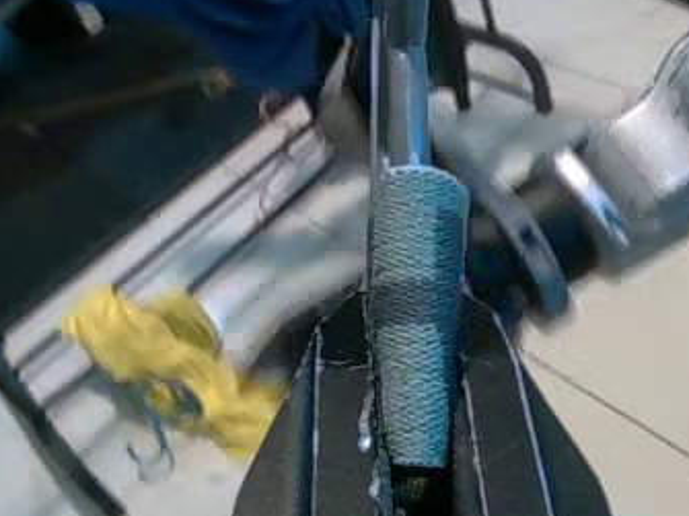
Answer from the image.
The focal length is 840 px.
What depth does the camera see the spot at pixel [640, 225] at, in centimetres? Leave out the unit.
33.3
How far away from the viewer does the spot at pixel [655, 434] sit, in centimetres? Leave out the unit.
93.5
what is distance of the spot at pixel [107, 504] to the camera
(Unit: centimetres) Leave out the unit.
99.6
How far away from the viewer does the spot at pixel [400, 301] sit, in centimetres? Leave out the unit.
8.4
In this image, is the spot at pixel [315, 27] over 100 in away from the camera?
no
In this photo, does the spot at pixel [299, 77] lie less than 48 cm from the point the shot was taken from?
no
